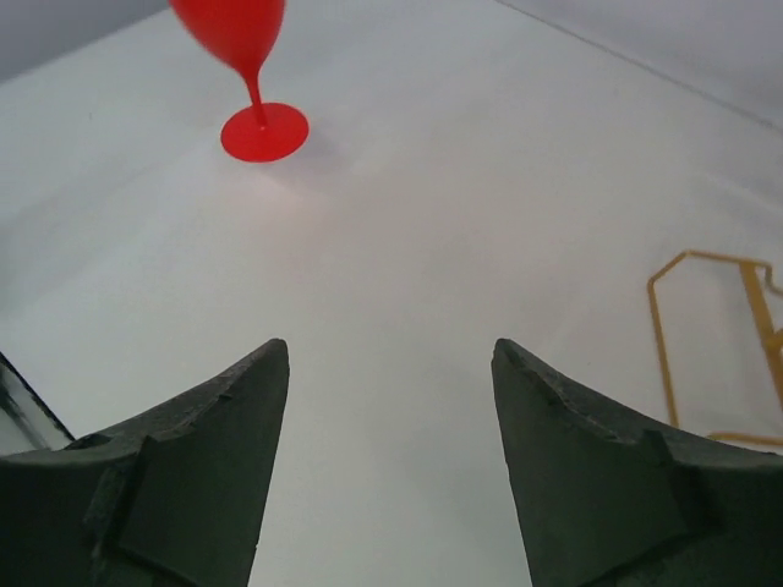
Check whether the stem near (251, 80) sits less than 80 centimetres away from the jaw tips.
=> Yes.
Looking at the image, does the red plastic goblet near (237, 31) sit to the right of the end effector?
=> No.
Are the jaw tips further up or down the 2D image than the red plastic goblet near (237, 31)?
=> Down.
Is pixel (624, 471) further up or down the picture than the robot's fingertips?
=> Down.
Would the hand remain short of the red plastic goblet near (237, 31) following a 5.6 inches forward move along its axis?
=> Yes.
